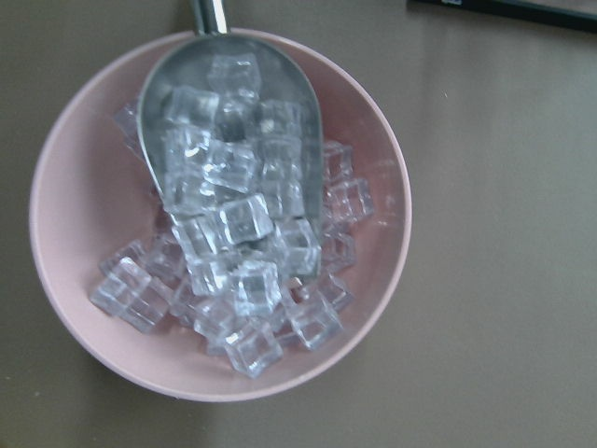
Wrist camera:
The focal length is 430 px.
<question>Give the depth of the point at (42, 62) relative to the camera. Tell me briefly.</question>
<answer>Estimated at 0.327 metres.</answer>
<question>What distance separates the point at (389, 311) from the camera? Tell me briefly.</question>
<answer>Around 0.327 metres.</answer>
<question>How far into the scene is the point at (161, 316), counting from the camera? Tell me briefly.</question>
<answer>Approximately 0.264 metres.</answer>
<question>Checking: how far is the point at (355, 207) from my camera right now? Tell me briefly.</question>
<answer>Roughly 0.278 metres from the viewpoint.</answer>
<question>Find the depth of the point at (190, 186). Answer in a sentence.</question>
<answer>The depth is 0.238 metres.</answer>
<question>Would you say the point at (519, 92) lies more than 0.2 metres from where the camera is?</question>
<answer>Yes</answer>
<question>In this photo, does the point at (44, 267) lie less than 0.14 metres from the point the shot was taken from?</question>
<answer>No</answer>
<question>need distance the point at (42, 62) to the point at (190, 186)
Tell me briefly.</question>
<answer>Close to 0.191 metres.</answer>
